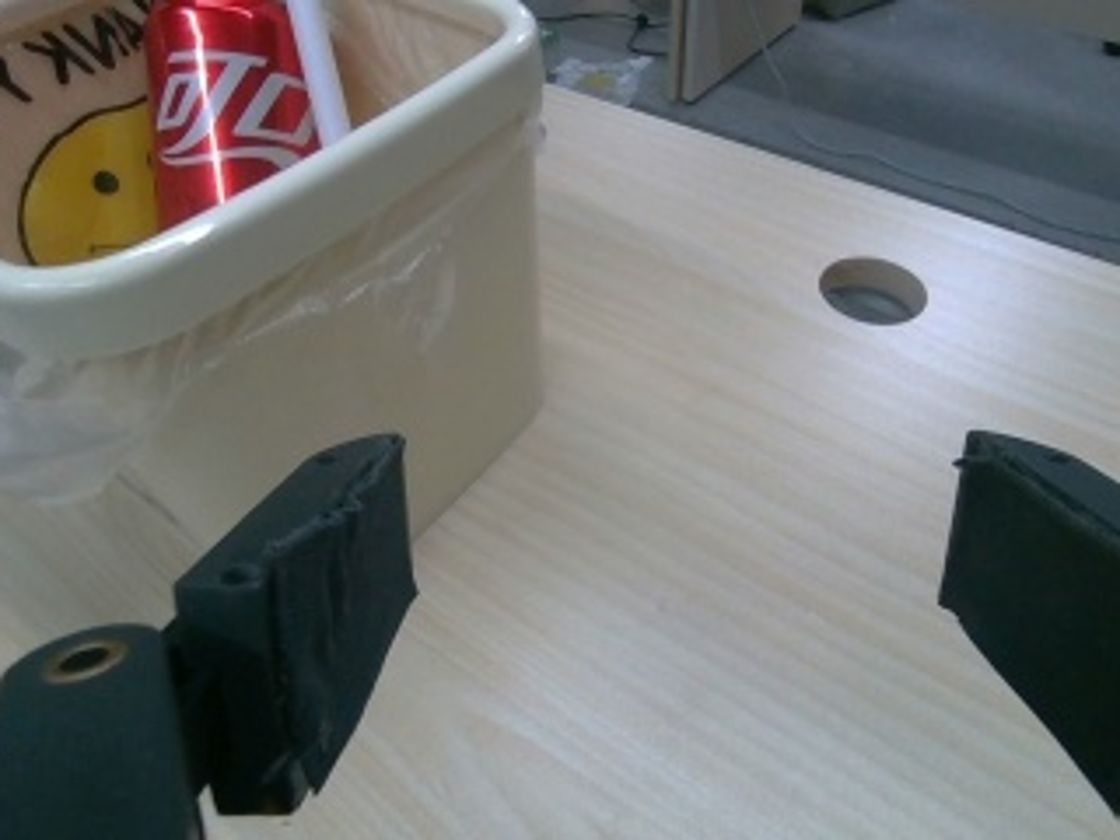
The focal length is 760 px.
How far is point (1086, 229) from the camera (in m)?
1.420
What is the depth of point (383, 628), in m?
0.087
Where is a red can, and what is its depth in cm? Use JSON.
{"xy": [229, 99], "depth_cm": 23.7}
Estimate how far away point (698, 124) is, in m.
1.670
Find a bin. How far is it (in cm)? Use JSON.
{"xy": [306, 323], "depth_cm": 17.6}
